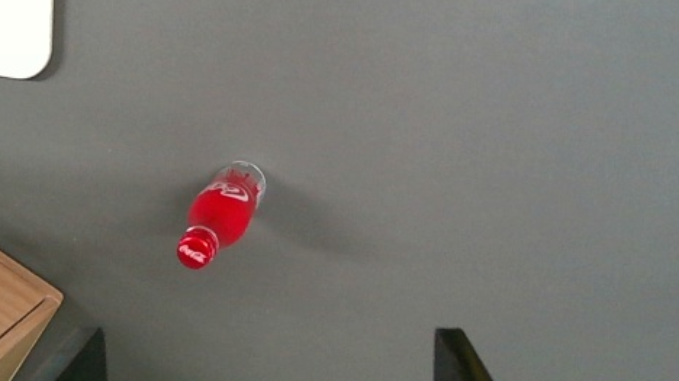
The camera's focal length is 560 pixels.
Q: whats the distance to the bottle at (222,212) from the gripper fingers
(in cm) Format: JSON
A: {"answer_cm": 32.3}
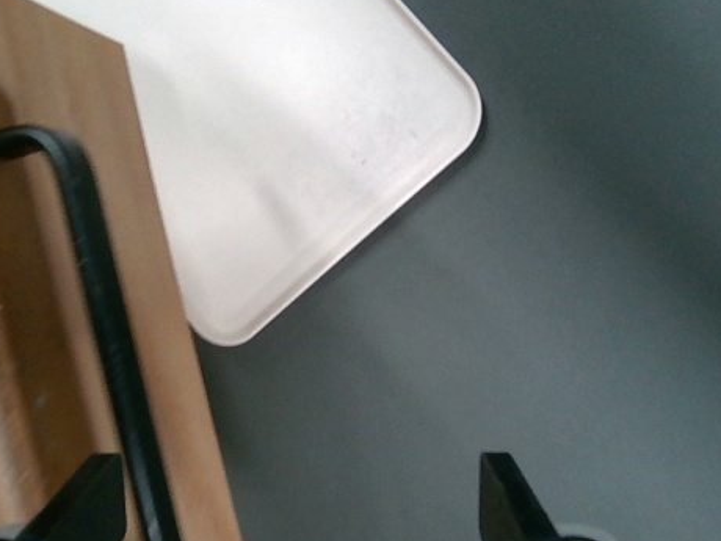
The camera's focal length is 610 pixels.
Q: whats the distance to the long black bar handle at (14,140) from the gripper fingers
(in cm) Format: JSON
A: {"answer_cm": 13.0}
